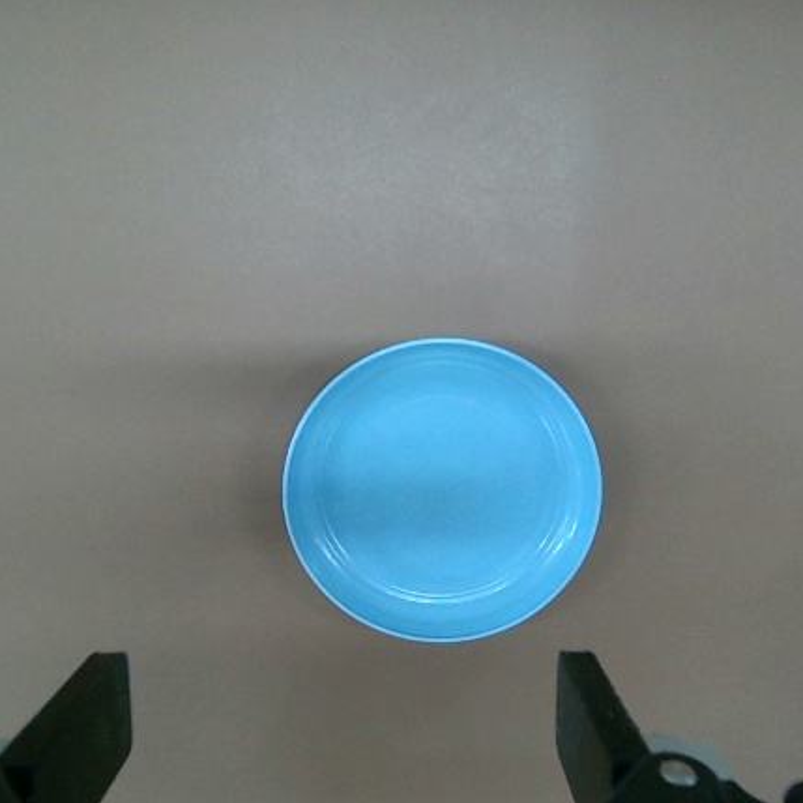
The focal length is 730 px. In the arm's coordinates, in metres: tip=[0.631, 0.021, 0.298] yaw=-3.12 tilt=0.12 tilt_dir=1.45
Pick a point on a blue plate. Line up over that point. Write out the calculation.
Blue plate: at (442, 483)
Going straight down, the gripper lands at: (383, 393)
Gap right in the image ≈ 0.038 m
Gap up in the image ≈ -0.061 m
Image right, in the arm's axes = (cos(yaw), sin(yaw)) = (cos(-3.12), sin(-3.12)) = (-1.000, -0.022)
Image up, in the arm's axes = (-sin(yaw), cos(yaw)) = (0.022, -1.000)
Move = gap right · image right + gap up · image up = 0.038 · (-1.000, -0.022) + (-0.061) · (0.022, -1.000) = (-0.039, 0.060) m
Target = tip + move = (0.631, 0.021) + (-0.039, 0.060) = (0.592, 0.081) m
Length of the move = √((-0.039)² + 0.060²) = 0.072 m
Lined up to begin with (within 0.02 m)? 0.072 ≥ 0.02, so no
